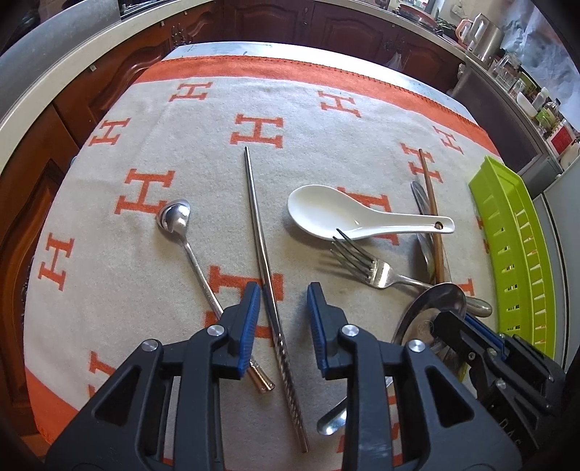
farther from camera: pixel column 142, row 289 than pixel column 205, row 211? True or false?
false

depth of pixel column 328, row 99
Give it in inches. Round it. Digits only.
9

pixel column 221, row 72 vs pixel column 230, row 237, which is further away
pixel column 221, row 72

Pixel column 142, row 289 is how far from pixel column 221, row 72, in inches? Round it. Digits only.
11

